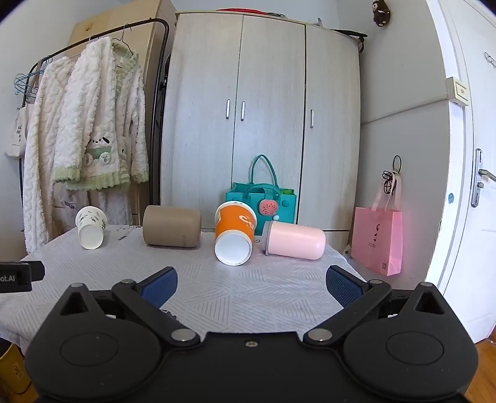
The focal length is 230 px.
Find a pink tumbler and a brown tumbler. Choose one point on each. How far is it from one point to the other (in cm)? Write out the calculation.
Pink tumbler: at (281, 238), depth ~ 41.0 cm
Brown tumbler: at (166, 225), depth ~ 39.5 cm
Offset across the image ~ 20.8 cm
Depth offset = 41.0 - 39.5 = 1.5 cm
Total distance = sqrt(offset across the image**2 + depth offset**2) = sqrt(20.8**2 + 1.5**2) = 20.9 cm
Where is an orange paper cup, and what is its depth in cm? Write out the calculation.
Pixel: (235, 217)
Edges: (215, 233), (254, 233)
Size in the image = 254 - 215 = 39 px
Real size ~ 6.6 cm
Distance from the camera = focal length * real size / size in the image = 230 * 6.6 / 39 = 38.9 cm
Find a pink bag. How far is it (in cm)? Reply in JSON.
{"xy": [378, 230], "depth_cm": 90.3}
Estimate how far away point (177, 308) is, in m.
0.248
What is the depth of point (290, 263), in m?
0.397
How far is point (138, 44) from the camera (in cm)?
94.3
